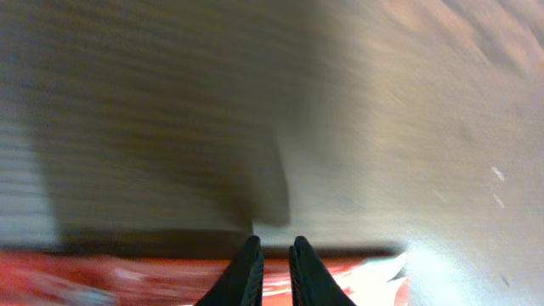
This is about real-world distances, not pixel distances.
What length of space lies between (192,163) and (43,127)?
4.0 centimetres

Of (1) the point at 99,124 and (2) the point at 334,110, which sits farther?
(2) the point at 334,110

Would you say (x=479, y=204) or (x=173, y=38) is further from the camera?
(x=479, y=204)

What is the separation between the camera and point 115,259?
0.09 m

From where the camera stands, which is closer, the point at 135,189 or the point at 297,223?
the point at 135,189

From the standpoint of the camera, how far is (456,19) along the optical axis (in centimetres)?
11.8

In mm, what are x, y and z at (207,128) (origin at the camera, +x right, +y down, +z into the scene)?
(-21, -8, 89)

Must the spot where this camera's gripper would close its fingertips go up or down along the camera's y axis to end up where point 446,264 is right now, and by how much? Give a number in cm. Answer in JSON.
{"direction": "down", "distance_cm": 3.1}

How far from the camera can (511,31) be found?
0.13 meters

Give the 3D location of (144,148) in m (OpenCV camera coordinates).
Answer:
(-0.039, -0.001, 0.083)

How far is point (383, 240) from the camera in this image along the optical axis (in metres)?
0.13

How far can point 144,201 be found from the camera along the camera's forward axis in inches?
3.42

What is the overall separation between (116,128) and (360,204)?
9.8cm

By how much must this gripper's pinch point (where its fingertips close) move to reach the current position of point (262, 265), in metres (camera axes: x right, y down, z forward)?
(-0.003, 0.008, 0.008)

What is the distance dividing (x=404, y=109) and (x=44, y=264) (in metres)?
0.14

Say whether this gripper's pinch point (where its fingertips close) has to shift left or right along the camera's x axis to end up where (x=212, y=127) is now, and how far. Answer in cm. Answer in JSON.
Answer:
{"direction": "left", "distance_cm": 1.9}

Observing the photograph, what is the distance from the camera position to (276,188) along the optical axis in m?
0.10

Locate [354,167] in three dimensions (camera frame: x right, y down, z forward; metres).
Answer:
(0.034, 0.006, 0.115)

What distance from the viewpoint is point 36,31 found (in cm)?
6.8

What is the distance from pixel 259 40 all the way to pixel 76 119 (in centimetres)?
5.8

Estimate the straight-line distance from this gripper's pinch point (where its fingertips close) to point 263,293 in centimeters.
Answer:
2.5

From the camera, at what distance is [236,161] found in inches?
3.75

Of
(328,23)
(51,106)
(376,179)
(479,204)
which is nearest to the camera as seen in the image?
(51,106)

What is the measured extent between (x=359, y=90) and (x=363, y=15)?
0.03 metres

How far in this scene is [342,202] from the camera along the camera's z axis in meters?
0.12

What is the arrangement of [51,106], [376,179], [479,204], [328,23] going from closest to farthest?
[51,106]
[328,23]
[376,179]
[479,204]
